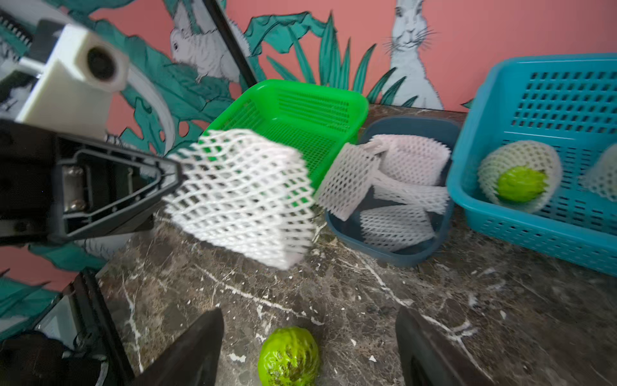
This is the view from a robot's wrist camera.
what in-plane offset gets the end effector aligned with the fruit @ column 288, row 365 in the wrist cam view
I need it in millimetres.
21 mm left / 175 mm down
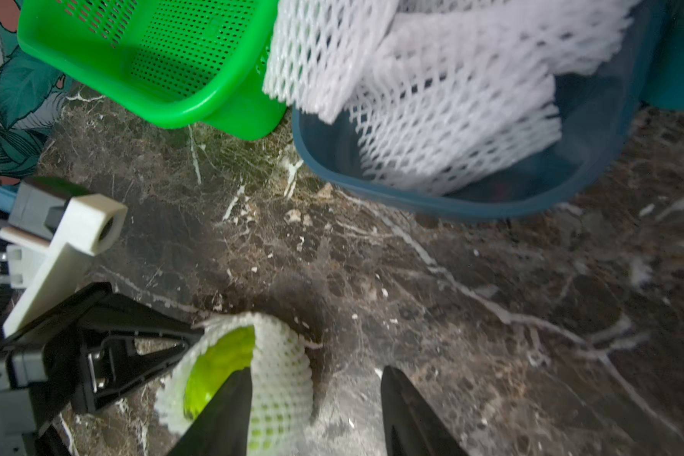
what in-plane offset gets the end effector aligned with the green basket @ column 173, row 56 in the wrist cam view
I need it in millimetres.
178 mm left / 132 mm up
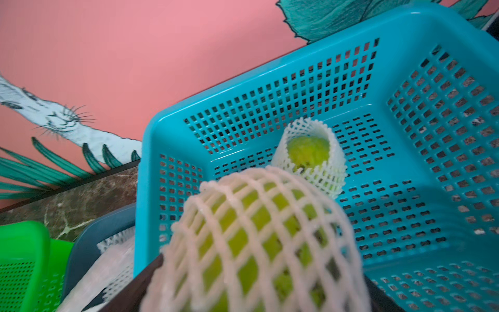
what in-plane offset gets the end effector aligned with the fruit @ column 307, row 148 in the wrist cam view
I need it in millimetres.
60 mm right / 19 mm up
